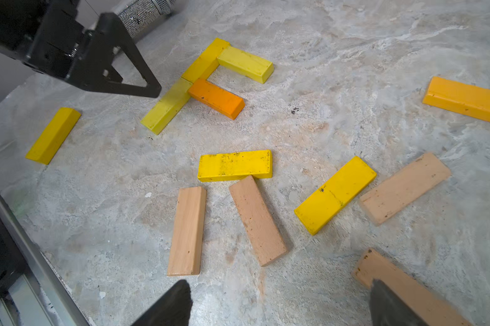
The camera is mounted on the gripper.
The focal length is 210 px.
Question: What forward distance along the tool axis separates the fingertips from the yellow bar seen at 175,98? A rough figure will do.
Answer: 27cm

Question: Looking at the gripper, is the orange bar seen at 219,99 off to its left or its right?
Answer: left

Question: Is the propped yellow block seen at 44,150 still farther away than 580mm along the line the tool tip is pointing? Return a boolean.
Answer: false

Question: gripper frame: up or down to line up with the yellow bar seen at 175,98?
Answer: up

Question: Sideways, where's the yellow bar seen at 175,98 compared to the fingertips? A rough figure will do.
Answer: left: 16cm

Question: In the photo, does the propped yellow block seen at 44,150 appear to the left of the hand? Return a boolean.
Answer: true

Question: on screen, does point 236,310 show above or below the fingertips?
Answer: below

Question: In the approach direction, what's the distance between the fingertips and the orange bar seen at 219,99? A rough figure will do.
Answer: 25cm

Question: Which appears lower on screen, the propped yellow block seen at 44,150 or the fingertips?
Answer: the fingertips

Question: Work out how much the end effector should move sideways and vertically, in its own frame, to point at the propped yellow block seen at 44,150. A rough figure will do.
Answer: left: 35cm / down: 3cm

